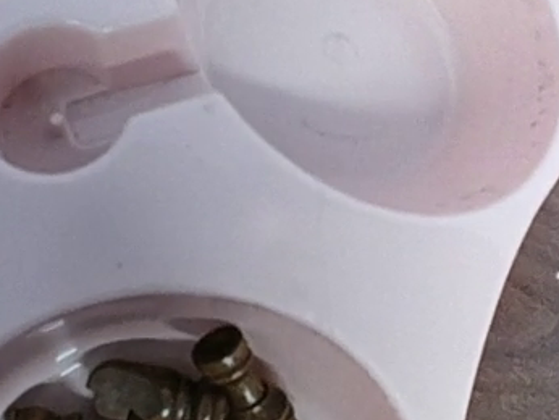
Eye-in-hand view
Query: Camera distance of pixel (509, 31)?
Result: Roughly 0.17m
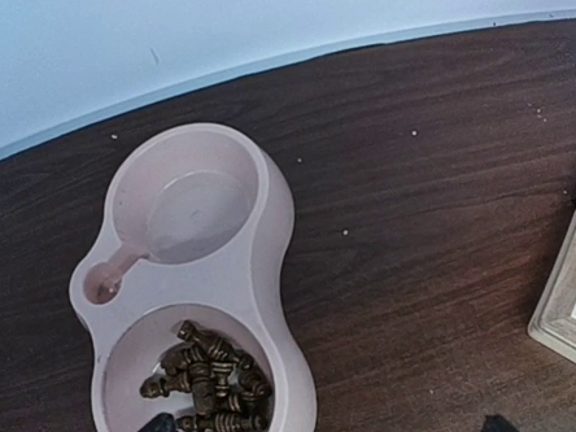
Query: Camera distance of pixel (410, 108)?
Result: Roughly 0.41m
